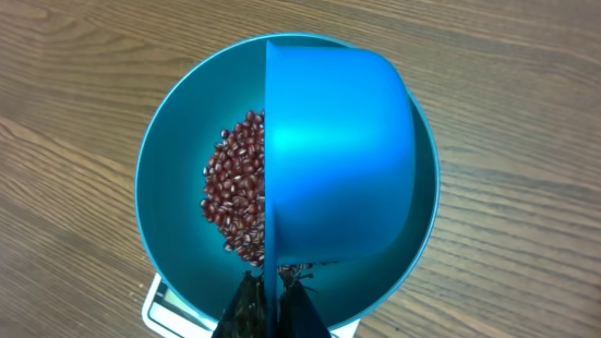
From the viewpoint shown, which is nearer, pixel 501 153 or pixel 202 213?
pixel 202 213

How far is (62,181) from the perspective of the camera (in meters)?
0.32

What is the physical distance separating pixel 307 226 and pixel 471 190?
0.700 feet

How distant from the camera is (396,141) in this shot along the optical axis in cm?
10.8

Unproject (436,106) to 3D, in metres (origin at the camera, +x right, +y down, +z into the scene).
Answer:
(0.111, -0.051, 0.295)

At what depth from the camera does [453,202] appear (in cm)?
27.8

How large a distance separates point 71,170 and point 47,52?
0.14 meters

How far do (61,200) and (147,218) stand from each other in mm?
176

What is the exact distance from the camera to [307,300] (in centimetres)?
7.7

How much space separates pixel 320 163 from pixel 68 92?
344 millimetres

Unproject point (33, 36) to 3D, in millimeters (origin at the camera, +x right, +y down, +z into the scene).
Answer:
(-287, -142, 360)

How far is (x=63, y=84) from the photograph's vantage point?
34.2 centimetres

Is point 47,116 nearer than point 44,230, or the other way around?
point 44,230

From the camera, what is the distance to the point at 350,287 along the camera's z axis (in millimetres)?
211

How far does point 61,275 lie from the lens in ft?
0.98

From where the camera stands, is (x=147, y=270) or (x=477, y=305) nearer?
(x=477, y=305)

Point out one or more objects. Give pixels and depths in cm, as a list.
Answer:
- bowl (169, 158): 22.4 cm
- small blue scoop (338, 158): 10.3 cm

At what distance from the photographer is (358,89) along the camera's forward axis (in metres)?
0.11
